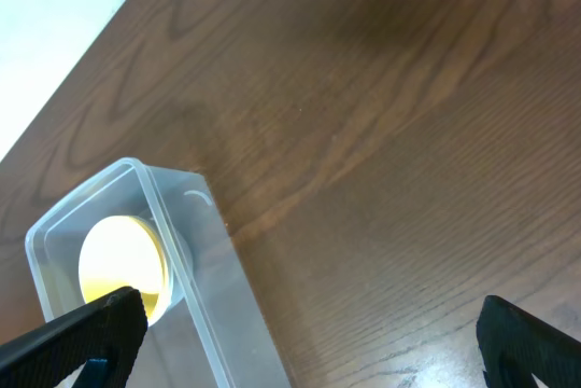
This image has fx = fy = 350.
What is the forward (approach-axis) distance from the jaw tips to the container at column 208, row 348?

5.0 inches

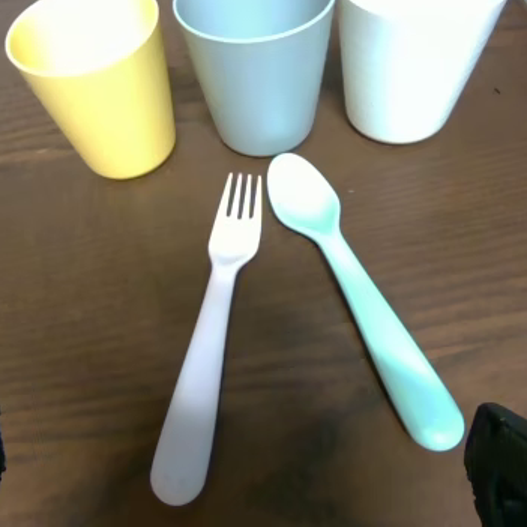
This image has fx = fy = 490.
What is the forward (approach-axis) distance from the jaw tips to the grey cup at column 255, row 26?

9.2 inches

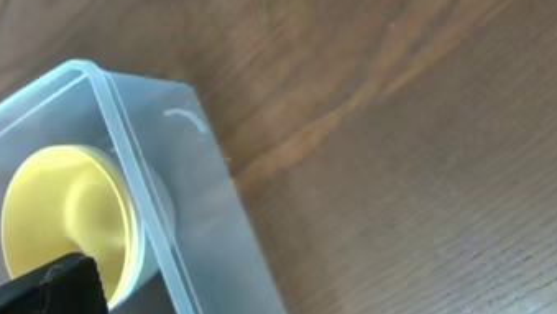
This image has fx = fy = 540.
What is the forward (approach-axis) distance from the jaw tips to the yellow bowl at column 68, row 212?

9.1 inches

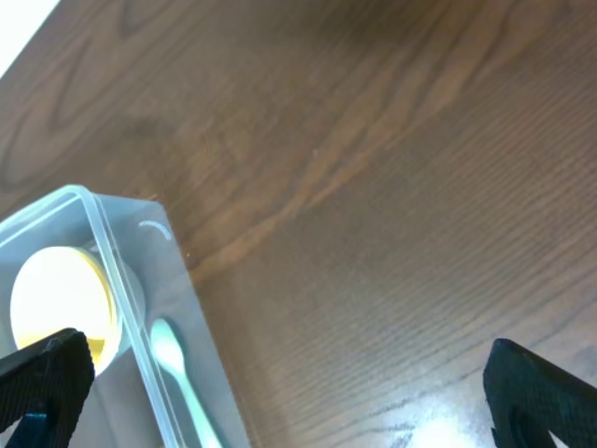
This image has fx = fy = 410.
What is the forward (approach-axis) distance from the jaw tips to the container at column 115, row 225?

8.1 inches

